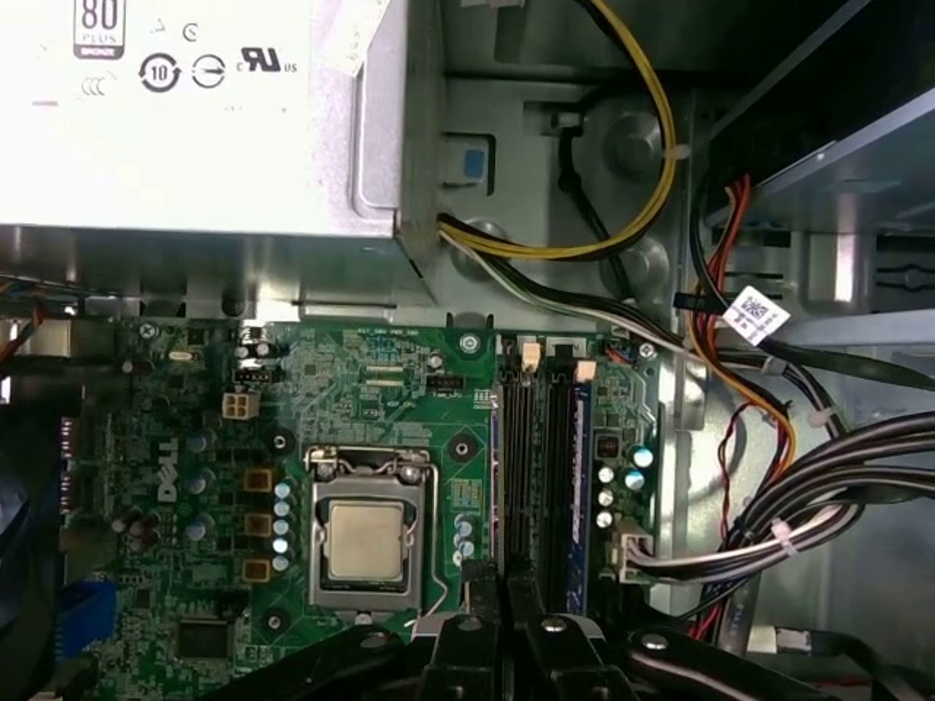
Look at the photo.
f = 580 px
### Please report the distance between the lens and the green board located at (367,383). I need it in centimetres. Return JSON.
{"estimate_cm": 24}

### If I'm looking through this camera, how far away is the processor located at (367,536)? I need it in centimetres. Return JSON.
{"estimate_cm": 23}

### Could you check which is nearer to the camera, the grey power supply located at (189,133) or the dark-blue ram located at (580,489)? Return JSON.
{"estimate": "grey power supply"}

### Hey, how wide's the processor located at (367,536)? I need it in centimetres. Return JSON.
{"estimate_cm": 3}

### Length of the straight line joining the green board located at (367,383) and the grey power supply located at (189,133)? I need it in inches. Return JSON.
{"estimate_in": 6}

